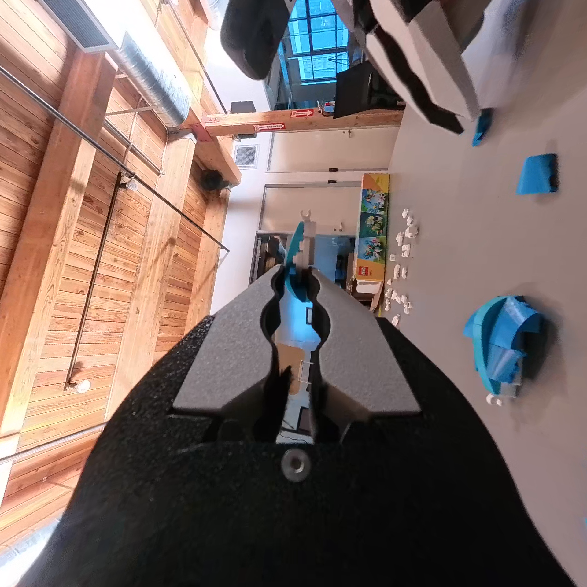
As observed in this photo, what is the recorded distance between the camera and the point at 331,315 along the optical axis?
95 mm

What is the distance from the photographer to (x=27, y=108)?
2.033m

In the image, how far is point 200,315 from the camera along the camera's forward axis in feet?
14.222

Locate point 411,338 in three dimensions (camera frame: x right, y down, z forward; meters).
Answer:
(0.139, 0.053, 0.292)

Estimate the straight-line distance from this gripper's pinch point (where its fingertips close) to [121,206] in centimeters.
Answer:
363.7

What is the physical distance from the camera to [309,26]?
4.966 m

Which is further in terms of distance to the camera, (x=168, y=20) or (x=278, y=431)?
(x=168, y=20)

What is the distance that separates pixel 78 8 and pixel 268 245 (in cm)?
318.8

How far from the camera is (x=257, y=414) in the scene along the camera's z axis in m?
0.072

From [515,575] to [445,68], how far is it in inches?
8.08

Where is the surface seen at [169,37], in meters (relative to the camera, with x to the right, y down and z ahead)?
(-1.755, -3.616, 3.478)

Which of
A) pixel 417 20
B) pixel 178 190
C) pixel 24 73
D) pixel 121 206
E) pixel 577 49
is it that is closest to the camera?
pixel 577 49

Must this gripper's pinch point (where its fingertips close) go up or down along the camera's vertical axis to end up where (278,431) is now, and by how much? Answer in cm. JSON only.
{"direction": "down", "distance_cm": 8.9}

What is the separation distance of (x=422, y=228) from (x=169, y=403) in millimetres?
306

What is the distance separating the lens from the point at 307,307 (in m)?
4.027

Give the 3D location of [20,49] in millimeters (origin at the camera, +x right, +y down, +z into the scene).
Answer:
(-2169, -1946, 1960)

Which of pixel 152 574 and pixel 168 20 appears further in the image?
pixel 168 20

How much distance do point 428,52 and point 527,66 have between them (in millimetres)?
50

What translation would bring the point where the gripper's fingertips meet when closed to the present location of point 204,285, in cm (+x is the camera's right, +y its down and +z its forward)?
(-160.8, -12.5, 427.4)

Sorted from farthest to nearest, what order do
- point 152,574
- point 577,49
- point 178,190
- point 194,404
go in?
point 178,190, point 577,49, point 194,404, point 152,574

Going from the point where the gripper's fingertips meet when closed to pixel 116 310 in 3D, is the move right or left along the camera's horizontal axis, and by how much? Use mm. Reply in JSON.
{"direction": "left", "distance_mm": 2151}

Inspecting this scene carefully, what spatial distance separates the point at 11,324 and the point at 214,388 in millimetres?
2824

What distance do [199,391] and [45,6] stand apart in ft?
9.817

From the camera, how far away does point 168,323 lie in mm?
3931

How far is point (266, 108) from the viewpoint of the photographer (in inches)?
187.06

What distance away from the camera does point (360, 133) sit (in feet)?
15.104

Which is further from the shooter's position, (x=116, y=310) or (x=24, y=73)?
(x=116, y=310)
